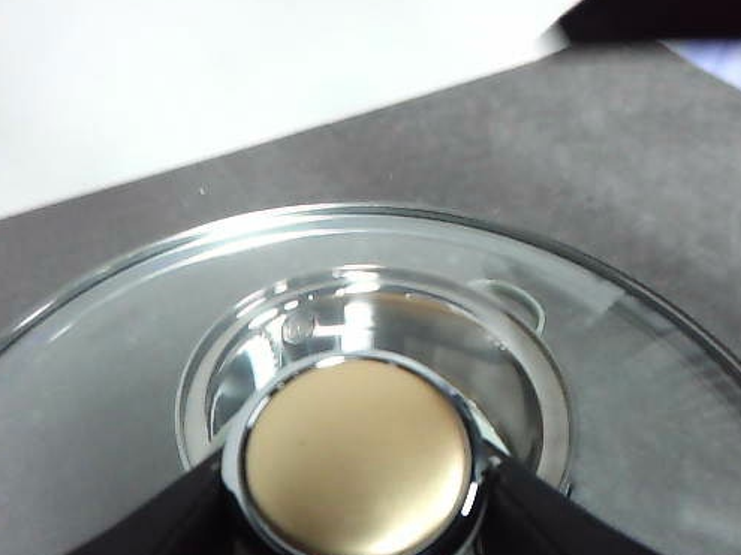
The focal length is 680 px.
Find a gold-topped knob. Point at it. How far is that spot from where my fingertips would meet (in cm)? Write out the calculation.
Where the fingertips would meet: at (354, 464), depth ≈ 13.3 cm
Gold-topped knob: at (355, 452), depth ≈ 10.4 cm
Forward = object depth - fingertip depth = 10.4 - 13.3 = -2.9 cm
Right of the fingertips ≈ 0.0 cm
Down from the fingertips ≈ -0.8 cm
Distance = √(forward² + right² + down²) = √((-2.9)² + 0.0² + (-0.8)²) = 3.0 cm
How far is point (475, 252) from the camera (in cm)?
21.6
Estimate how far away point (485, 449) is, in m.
0.114
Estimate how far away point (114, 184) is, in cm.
77.5
